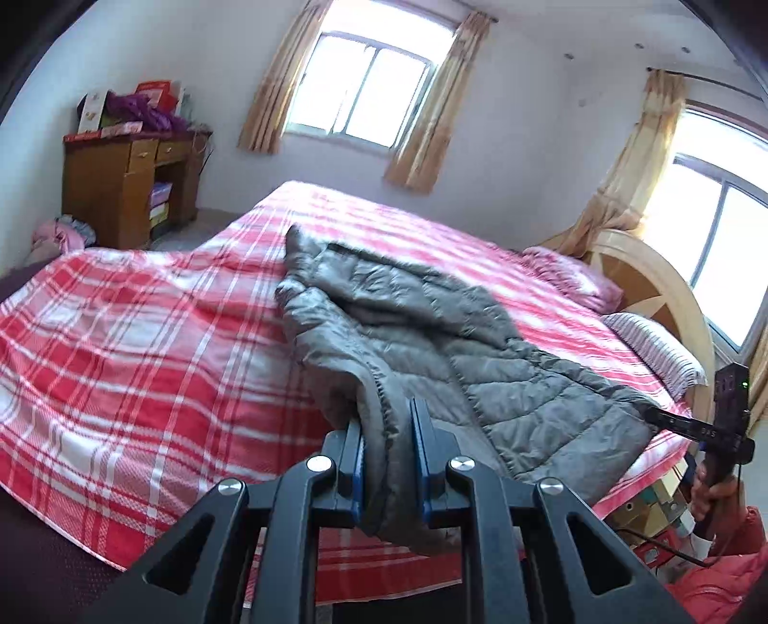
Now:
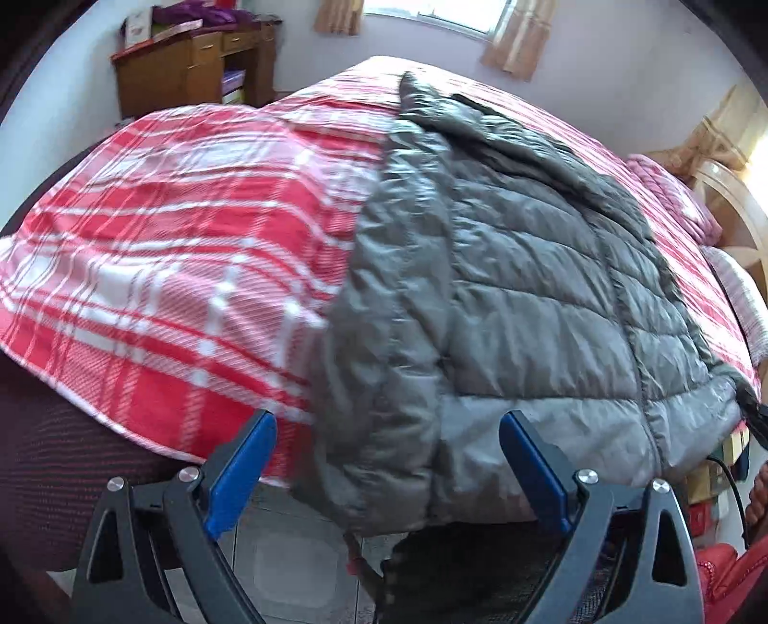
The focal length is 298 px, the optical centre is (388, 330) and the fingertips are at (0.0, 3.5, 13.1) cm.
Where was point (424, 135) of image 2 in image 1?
[304, 301]
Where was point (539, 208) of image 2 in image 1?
[395, 350]
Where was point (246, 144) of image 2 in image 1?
[159, 326]
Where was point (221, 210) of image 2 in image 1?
[144, 400]
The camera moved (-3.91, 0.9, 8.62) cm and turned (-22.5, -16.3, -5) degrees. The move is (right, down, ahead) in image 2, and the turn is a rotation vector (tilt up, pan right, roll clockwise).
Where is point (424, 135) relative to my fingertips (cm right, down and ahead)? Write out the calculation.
Match in image 1: (304, 301)
Lens distortion: too large to triangulate
Depth by eye ≈ 25.4 cm
Right of the camera ≈ 3.7 cm
Down from the camera ≈ -19.8 cm
Offset = (right, down, depth) − fingertips = (3.7, -19.8, 25.4) − (0.0, 3.5, 13.1) = (3.7, -23.3, 12.3) cm
Between the fingers? no
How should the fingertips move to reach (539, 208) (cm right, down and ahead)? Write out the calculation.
Match in image 1: (395, 350)
Lens distortion: too large to triangulate
Depth by eye ≈ 25.1 cm
Right of the camera ≈ 15.1 cm
Down from the camera ≈ -12.2 cm
Offset = (right, down, depth) − fingertips = (15.1, -12.2, 25.1) − (0.0, 3.5, 13.1) = (15.1, -15.7, 12.0) cm
Between the fingers? no
